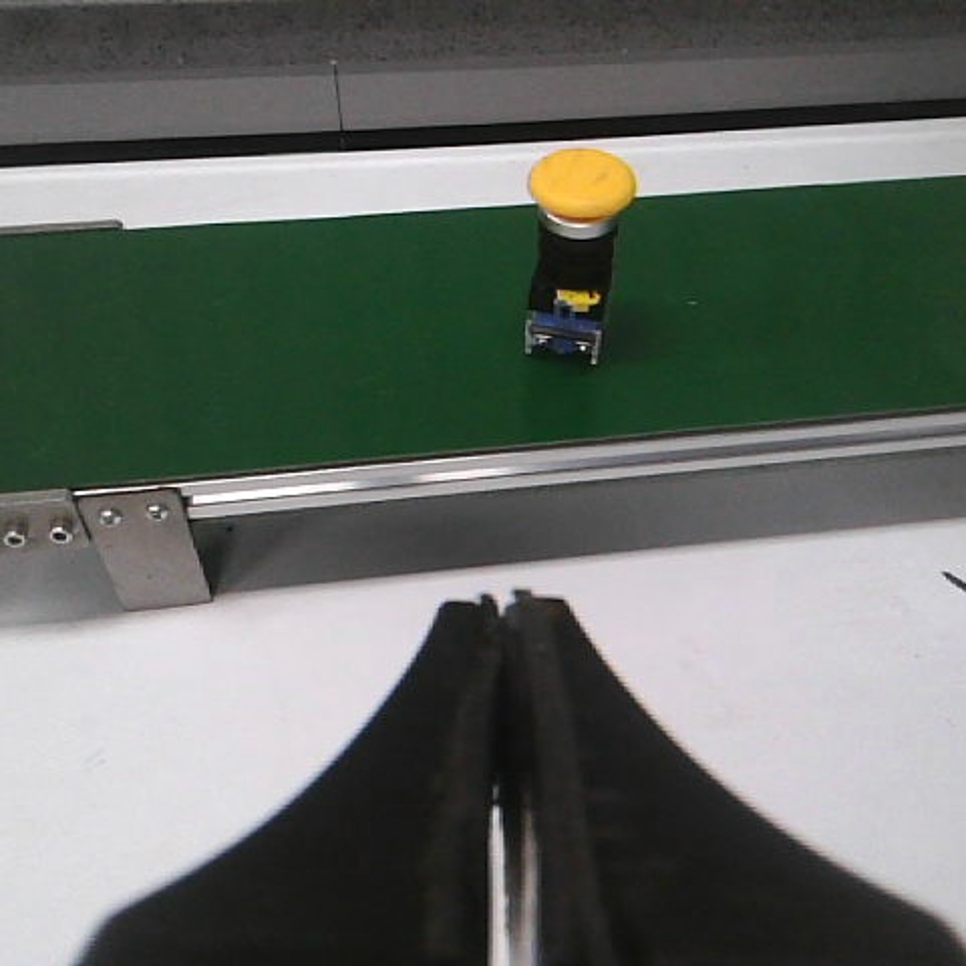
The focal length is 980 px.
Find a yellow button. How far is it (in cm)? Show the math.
Position in the image: (576, 182)
Edge pixels: (530, 185), (634, 185)
Size in pixels = 634 - 530 = 104 px
Actual size: about 3.5 cm
Depth = focal length * actual size / size in pixels = 980 * 3.5 / 104 = 33.0 cm
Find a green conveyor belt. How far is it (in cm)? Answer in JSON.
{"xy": [214, 351], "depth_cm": 38.3}
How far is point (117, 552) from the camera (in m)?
0.35
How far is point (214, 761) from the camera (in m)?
0.34
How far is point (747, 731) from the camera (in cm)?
35.6
